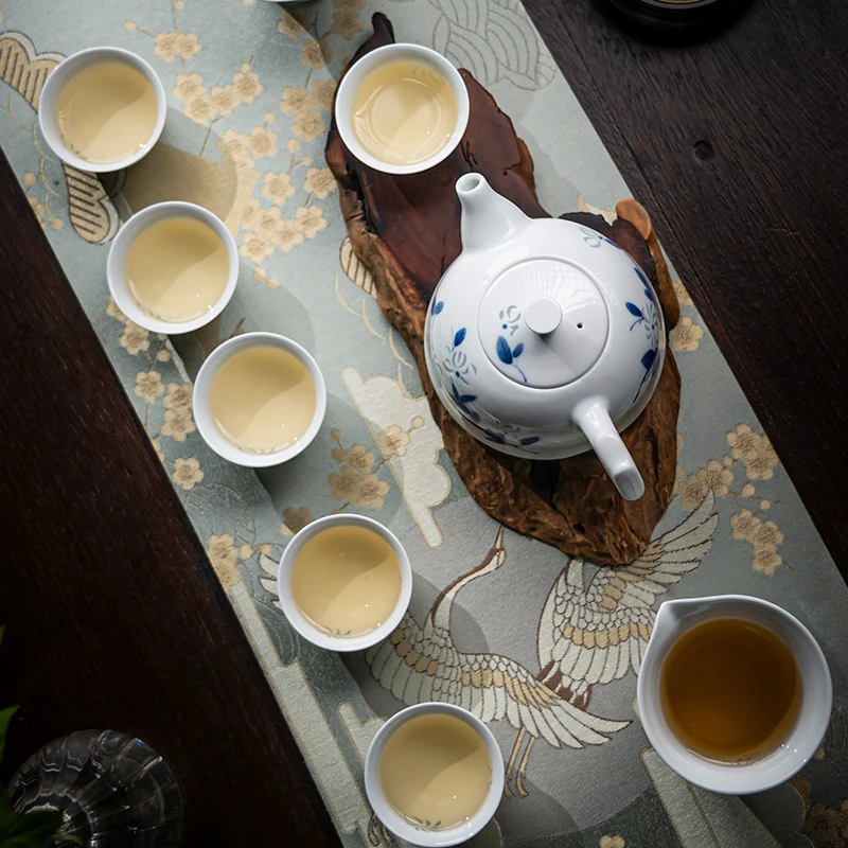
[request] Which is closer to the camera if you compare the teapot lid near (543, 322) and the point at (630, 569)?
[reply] the teapot lid near (543, 322)
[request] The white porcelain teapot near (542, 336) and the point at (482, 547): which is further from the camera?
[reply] the point at (482, 547)
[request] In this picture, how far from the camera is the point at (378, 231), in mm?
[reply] roughly 708 mm
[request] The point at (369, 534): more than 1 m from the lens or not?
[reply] no
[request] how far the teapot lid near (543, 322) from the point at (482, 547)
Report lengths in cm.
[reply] roughly 18.8 cm
